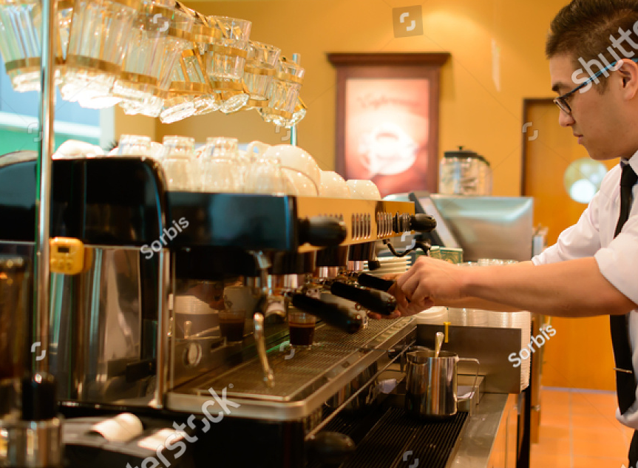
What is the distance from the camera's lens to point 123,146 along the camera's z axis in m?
1.39

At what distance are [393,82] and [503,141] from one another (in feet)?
3.37

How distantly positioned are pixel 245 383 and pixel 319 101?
212 inches

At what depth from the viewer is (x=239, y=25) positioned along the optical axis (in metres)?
1.68

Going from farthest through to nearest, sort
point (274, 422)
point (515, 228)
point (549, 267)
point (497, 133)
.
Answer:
point (497, 133) → point (515, 228) → point (549, 267) → point (274, 422)

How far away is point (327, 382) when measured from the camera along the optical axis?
131 cm

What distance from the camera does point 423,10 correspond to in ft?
20.4

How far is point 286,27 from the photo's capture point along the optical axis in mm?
6563

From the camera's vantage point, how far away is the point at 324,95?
6464 millimetres

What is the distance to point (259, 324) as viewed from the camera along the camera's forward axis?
4.01ft

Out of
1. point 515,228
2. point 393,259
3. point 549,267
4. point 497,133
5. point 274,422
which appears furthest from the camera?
point 497,133

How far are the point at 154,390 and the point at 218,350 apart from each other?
0.23 metres

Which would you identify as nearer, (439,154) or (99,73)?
(99,73)

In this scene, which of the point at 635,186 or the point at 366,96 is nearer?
the point at 635,186

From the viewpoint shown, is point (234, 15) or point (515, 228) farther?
point (234, 15)

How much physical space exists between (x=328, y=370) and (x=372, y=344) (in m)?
0.35

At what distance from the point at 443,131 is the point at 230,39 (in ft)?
15.4

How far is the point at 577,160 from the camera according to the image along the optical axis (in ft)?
19.7

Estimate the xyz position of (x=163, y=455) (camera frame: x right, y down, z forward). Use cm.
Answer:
(-21, 31, 106)

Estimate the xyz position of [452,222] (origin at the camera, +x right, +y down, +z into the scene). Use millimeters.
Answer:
(712, -63, 3988)

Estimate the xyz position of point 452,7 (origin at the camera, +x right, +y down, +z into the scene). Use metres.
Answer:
(1.09, -1.84, 6.15)

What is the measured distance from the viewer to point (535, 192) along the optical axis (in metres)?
6.13

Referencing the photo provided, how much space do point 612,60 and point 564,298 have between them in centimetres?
49
